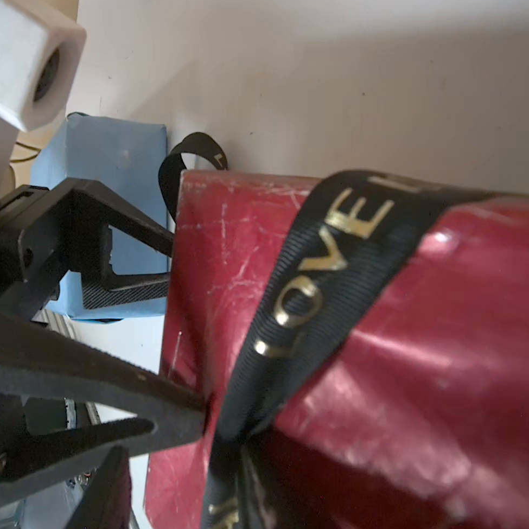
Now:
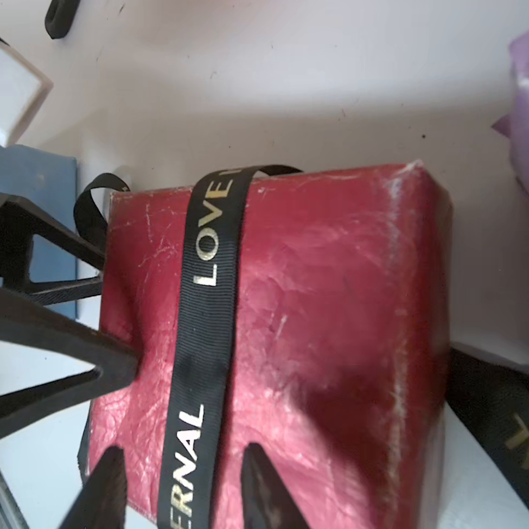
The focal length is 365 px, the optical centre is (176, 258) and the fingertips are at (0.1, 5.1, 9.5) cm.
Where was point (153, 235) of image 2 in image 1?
[229, 255]
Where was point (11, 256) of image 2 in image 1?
[84, 250]
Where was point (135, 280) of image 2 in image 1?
[203, 311]
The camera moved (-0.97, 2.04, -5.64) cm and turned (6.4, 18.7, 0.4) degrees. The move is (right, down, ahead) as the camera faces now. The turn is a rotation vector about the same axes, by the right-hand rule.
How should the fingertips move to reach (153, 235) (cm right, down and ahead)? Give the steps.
Match in image 1: (229, 255)
Lens distortion: small
Corrected for the turn = (229, 255) rotated by (-6.4, -18.7, -0.4) degrees = (109, 296)
Disparity in y = 296 - 235 = 61 px
Pixels from centre = 296 - 258 = 38 px
Depth = (focal length * move down - pixels from centre * move ahead) / disparity = (365 * 2.04 - 38 * (-5.64)) / 61 = (744.6 - (-214.32)) / 61 = 958.92 / 61 = 15.7 cm
Right of the camera = (x - centre x) * depth / focal length = (153 - 176) * 15.7 / 365 = -1.0 cm
Down from the camera = (y - centre y) * depth / focal length = (235 - 258) * 15.7 / 365 = -1.0 cm
Offset = (right, down, depth) - fingertips = (-1.0, -1.0, 15.7) - (0.1, 5.1, 9.5) = (-1.1, -6.1, 6.2) cm
Between the fingers? no
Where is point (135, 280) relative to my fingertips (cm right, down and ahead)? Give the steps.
Match in image 1: (203, 311)
Lens distortion: small
Corrected for the turn = (203, 311) rotated by (-6.4, -18.7, -0.4) degrees = (81, 356)
Disparity in y = 356 - 280 = 76 px
Pixels from centre = 356 - 258 = 98 px
Depth = (focal length * move down - pixels from centre * move ahead) / disparity = (365 * 2.04 - 98 * (-5.64)) / 76 = (744.6 - (-552.72)) / 76 = 1297.32 / 76 = 17.1 cm
Right of the camera = (x - centre x) * depth / focal length = (135 - 176) * 17.1 / 365 = -1.9 cm
Down from the camera = (y - centre y) * depth / focal length = (280 - 258) * 17.1 / 365 = 1.0 cm
Offset = (right, down, depth) - fingertips = (-1.9, 1.0, 17.1) - (0.1, 5.1, 9.5) = (-2.0, -4.1, 7.6) cm
Between the fingers? no
